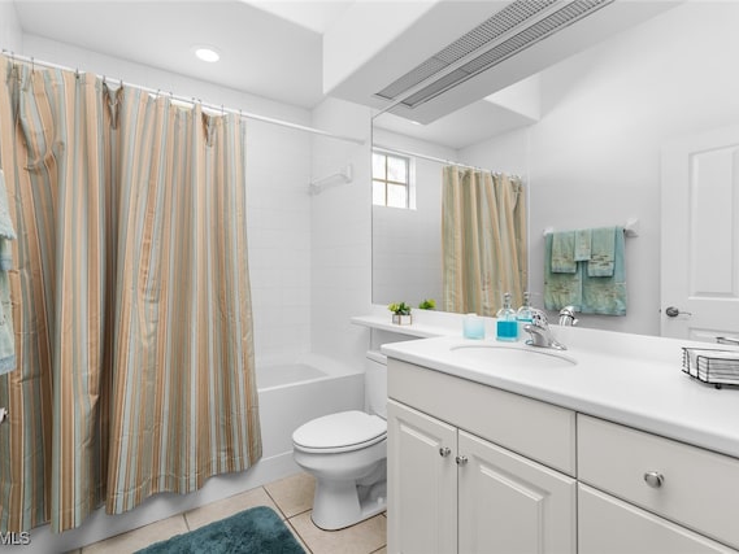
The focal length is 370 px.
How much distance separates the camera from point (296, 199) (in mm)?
2947

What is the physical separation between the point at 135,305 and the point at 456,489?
148 cm

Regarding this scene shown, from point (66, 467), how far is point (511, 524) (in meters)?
1.62

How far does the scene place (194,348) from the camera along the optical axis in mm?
1764

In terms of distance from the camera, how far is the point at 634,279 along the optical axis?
121cm

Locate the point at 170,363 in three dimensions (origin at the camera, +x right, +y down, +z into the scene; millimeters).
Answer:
(-946, 413, 1740)

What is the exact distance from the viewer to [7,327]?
93cm

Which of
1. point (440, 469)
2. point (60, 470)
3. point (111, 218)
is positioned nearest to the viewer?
point (440, 469)

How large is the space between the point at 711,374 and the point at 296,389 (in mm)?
1760

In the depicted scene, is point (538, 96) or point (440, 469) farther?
point (538, 96)

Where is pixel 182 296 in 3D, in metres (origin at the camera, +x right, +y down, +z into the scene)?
(-0.93, 0.10, 1.81)

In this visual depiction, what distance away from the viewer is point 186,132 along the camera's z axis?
1855mm

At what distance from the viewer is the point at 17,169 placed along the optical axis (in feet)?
4.63

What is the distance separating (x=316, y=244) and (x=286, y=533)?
6.31 ft

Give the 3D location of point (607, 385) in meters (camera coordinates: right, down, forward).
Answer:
(0.55, 0.25, 0.88)

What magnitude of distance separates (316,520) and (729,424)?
5.17 feet

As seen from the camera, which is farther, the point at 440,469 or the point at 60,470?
the point at 60,470

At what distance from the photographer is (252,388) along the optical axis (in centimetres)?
191

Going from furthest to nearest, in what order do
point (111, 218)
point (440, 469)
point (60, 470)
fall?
point (111, 218)
point (60, 470)
point (440, 469)

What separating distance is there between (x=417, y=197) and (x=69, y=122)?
1.59 meters

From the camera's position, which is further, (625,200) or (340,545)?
(340,545)

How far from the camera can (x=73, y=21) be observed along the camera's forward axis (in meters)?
1.84

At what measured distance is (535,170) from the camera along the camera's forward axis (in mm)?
1475
